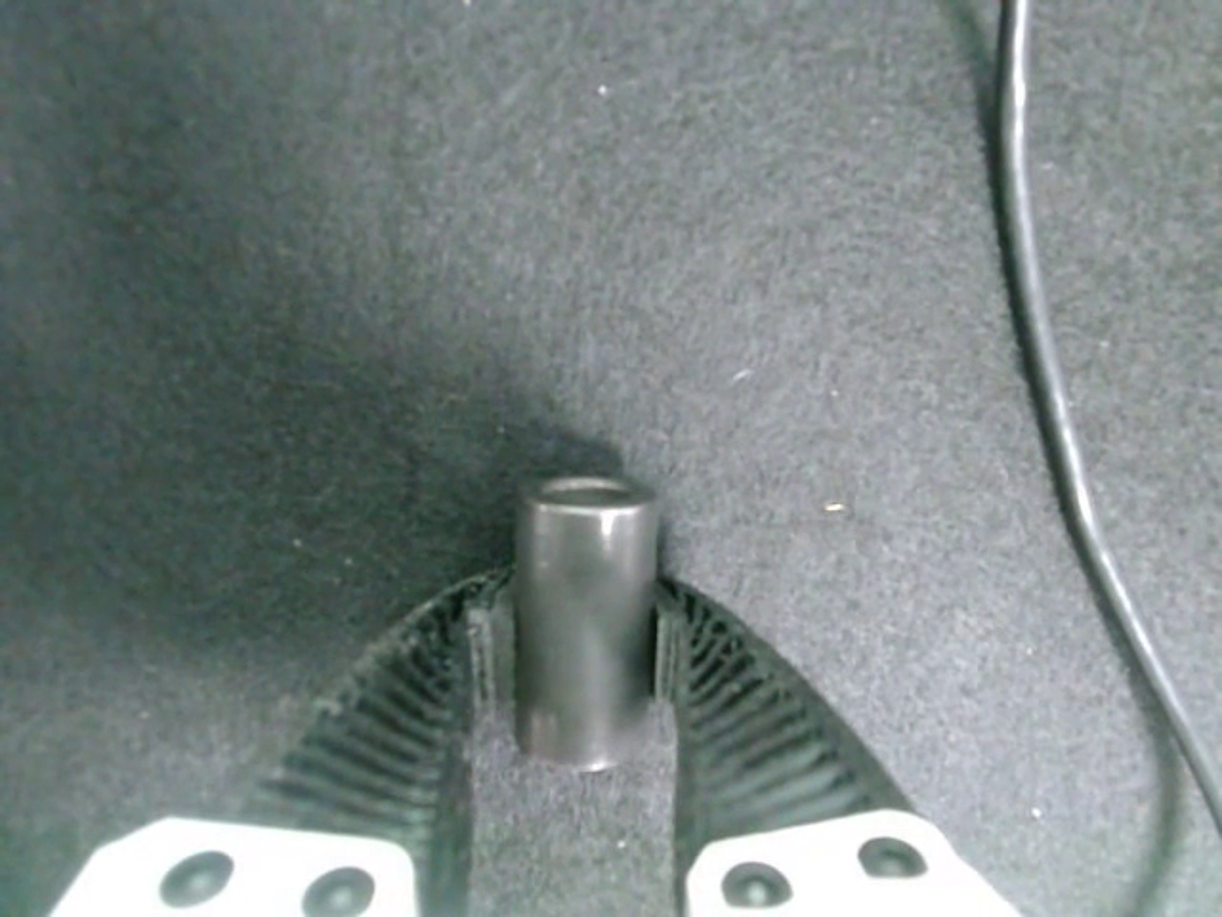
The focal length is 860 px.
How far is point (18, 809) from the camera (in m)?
0.127
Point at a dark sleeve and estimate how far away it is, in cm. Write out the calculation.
Location: (587, 619)
Edge pixels: (585, 478), (585, 768)
Apparent span = 768 - 478 = 290 px
True span ≈ 3.9 cm
Depth = focal length * true span / apparent span = 860 * 3.9 / 290 = 11.6 cm
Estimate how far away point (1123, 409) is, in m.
0.127
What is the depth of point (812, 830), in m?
0.078
